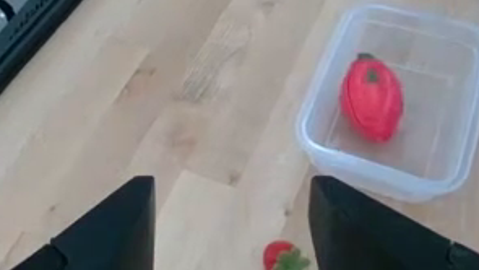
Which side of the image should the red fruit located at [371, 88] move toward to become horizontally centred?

left

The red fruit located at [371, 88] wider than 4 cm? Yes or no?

yes

